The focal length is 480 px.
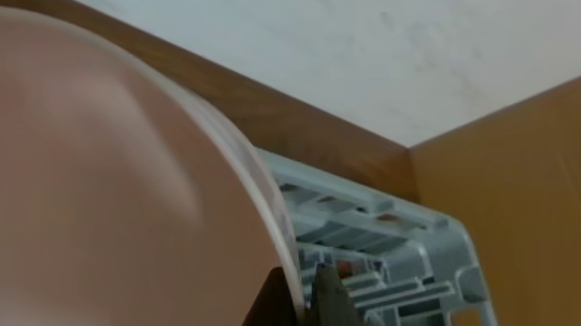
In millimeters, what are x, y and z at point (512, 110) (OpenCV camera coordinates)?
(268, -63, 571)

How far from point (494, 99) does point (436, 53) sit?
15.2 cm

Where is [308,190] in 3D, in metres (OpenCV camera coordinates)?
(0.011, 0.016, 0.291)

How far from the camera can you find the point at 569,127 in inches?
20.78

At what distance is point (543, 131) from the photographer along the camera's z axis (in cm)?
54.5

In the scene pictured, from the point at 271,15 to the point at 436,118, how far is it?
0.298m

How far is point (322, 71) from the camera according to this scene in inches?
17.30

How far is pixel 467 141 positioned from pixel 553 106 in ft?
0.346

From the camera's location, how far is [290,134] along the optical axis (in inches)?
17.91

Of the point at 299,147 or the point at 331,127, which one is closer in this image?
the point at 299,147

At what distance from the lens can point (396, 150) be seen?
2.028 feet

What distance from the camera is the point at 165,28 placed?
1.154ft

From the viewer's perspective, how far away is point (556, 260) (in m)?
0.512

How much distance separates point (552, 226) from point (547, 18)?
0.229 m

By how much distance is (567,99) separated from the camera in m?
0.535

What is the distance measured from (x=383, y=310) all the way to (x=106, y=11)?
12.60 inches

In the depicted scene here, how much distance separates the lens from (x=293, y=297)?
0.268ft

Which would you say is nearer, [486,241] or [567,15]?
[567,15]

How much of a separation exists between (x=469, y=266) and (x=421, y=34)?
8.13 inches

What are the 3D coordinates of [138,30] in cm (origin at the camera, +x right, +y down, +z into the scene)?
(-11.2, -9.8, 34.7)

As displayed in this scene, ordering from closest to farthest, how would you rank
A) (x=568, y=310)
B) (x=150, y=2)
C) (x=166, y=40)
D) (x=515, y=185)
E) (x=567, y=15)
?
(x=150, y=2), (x=166, y=40), (x=567, y=15), (x=568, y=310), (x=515, y=185)

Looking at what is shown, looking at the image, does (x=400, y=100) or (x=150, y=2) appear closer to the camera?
(x=150, y=2)

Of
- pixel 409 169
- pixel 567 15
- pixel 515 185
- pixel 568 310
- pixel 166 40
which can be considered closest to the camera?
pixel 166 40
